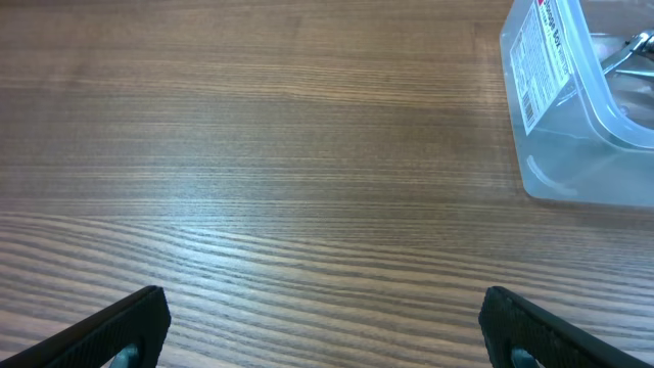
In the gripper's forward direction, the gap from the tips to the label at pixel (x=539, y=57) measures 15.4 centimeters.
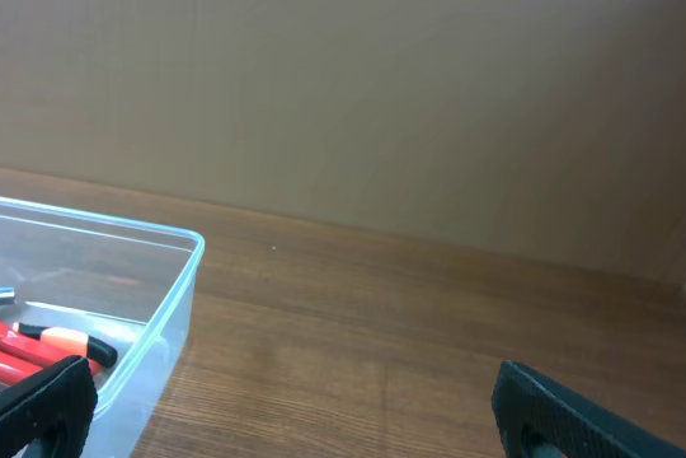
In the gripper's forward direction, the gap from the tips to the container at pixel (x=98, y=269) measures 24.1 centimeters.
